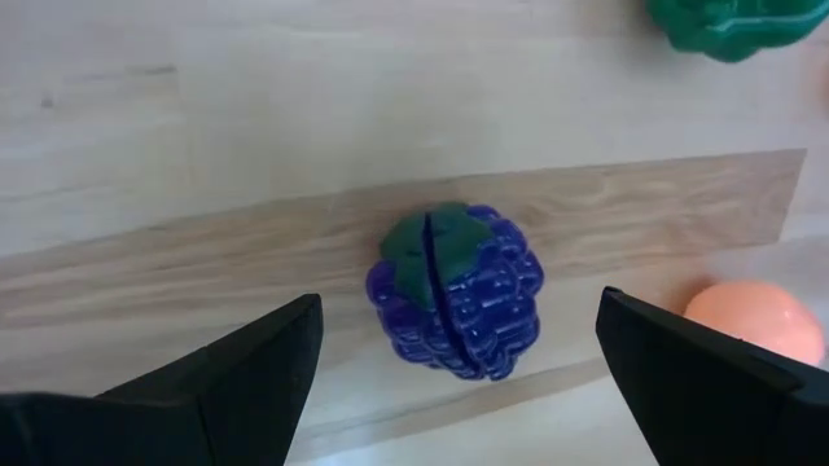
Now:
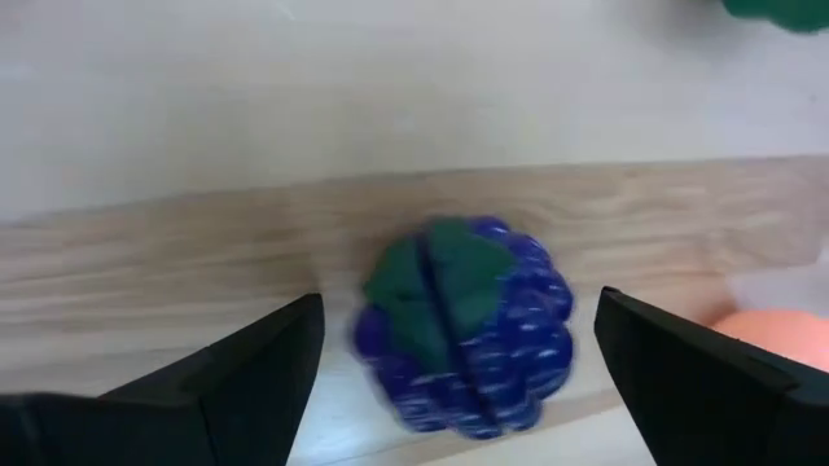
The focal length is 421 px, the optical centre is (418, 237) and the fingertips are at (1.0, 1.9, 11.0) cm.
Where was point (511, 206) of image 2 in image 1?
[517, 203]
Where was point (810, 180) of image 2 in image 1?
[761, 173]
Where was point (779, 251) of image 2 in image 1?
[743, 233]
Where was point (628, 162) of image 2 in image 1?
[607, 164]
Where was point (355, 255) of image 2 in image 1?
[371, 248]
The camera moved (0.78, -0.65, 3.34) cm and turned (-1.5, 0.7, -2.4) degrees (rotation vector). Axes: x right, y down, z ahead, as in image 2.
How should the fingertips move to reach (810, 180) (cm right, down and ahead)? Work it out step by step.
Same point in image 1: (761, 173)
Lens distortion: small
With the camera's turn undone = (761, 173) rotated by (1.5, -0.7, 2.4) degrees = (756, 177)
Disparity in x = 756 - 810 = -54 px
Pixels from centre = 756 - 418 = 338 px
Depth = (focal length * move right - pixels from centre * move ahead) / disparity = (421 * 0.78 - 338 * 3.34) / (-54) = (328.38 - 1128.92) / (-54) = -800.54 / (-54) = 14.8 cm
Right of the camera = (x - centre x) * depth / focal length = (810 - 418) * 14.8 / 421 = 13.8 cm
Down from the camera = (y - centre y) * depth / focal length = (180 - 237) * 14.8 / 421 = -2.0 cm
Offset = (right, down, depth) - fingertips = (13.8, -2.0, 14.8) - (1.0, 1.9, 11.0) = (12.8, -3.9, 3.8) cm
Is that point where the fingertips would close? no
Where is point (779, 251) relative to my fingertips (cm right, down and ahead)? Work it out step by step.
Same point in image 1: (743, 233)
Lens distortion: small
With the camera's turn undone = (743, 233) rotated by (1.5, -0.7, 2.4) degrees = (735, 235)
Disparity in x = 735 - 779 = -44 px
Pixels from centre = 735 - 418 = 317 px
Depth = (focal length * move right - pixels from centre * move ahead) / disparity = (421 * 0.78 - 317 * 3.34) / (-44) = (328.38 - 1058.78) / (-44) = -730.4 / (-44) = 16.6 cm
Right of the camera ≈ 14.4 cm
Down from the camera ≈ 0.6 cm
Offset = (right, down, depth) - fingertips = (14.4, 0.6, 16.6) - (1.0, 1.9, 11.0) = (13.4, -1.3, 5.6) cm
Is that point where the fingertips would close? no
